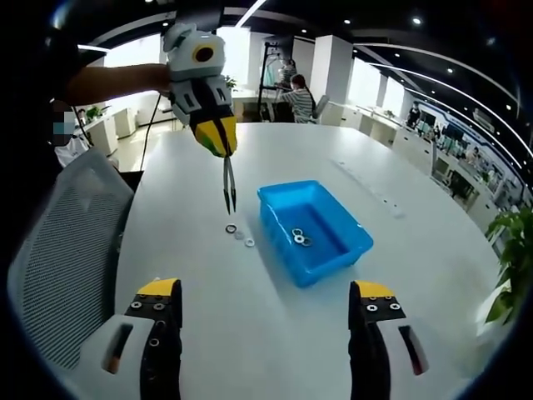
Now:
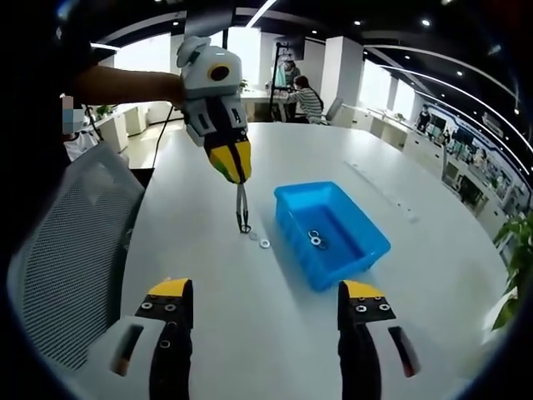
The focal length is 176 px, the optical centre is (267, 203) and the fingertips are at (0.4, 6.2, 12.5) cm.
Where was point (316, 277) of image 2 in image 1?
[300, 274]
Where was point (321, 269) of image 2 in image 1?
[304, 266]
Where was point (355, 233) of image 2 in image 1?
[338, 230]
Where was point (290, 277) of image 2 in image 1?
[274, 274]
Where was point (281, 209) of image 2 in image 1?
[265, 208]
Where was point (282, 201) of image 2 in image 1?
[266, 200]
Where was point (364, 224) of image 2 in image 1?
[347, 221]
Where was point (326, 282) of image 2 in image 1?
[310, 279]
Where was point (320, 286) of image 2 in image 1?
[303, 282]
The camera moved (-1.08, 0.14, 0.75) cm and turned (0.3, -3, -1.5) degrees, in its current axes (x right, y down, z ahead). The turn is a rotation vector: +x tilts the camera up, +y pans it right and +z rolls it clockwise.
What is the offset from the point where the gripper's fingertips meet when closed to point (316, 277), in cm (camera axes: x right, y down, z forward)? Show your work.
Match in image 1: (300, 274)
Lens distortion: small
With the camera's turn undone = (300, 274) rotated by (-0.3, 3, 1.5) degrees = (308, 277)
Shift in x = 308 - 316 = -8 px, too small to triangulate
Estimated depth ≈ 18.8 cm
Right of the camera ≈ 5.8 cm
Down from the camera ≈ 8.7 cm
From the fingertips = (right, down, depth) - fingertips = (5.8, 8.7, 18.8) - (0.4, 6.2, 12.5) = (5.4, 2.5, 6.3) cm
Would closing now pinch that exact spot? no
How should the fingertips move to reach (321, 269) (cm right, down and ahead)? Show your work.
Match in image 1: (304, 266)
Lens distortion: too large to triangulate
Estimated depth ≈ 17.6 cm
Right of the camera ≈ 5.8 cm
Down from the camera ≈ 7.1 cm
From the fingertips = (right, down, depth) - fingertips = (5.8, 7.1, 17.6) - (0.4, 6.2, 12.5) = (5.4, 0.9, 5.1) cm
Would closing now pinch that exact spot? no
